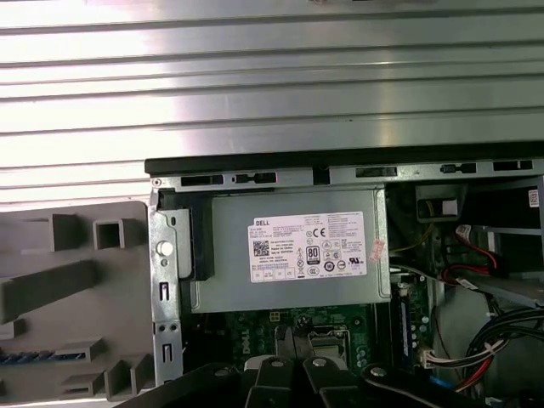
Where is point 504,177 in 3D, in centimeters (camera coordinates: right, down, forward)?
(15.5, -2.0, 22.3)

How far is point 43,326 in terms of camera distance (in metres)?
0.36

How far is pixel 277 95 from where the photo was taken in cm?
38.6

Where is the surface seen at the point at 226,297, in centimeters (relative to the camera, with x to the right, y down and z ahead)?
(-3.0, 5.9, 22.1)

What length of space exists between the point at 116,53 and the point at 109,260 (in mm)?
236

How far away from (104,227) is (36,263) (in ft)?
0.33

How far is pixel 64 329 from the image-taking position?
0.36 meters

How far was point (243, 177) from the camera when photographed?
21.3 centimetres

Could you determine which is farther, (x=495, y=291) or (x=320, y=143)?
(x=320, y=143)

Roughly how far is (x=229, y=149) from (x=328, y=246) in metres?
0.20

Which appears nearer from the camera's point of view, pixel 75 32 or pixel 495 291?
pixel 495 291

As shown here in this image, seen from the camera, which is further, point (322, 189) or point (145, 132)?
point (145, 132)

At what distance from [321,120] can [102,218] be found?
0.888 ft

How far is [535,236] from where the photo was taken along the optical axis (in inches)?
9.61

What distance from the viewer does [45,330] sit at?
0.36m

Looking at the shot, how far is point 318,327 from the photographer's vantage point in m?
0.36

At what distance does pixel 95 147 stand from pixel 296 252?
285 mm

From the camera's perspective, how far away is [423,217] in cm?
23.1

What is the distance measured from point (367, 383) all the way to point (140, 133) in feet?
1.18

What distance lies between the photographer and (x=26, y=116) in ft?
1.24

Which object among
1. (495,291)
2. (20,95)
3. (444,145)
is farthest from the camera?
(20,95)

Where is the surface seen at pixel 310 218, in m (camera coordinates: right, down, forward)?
(0.026, 0.007, 0.223)

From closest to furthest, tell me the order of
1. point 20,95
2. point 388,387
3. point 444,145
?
point 388,387 < point 444,145 < point 20,95
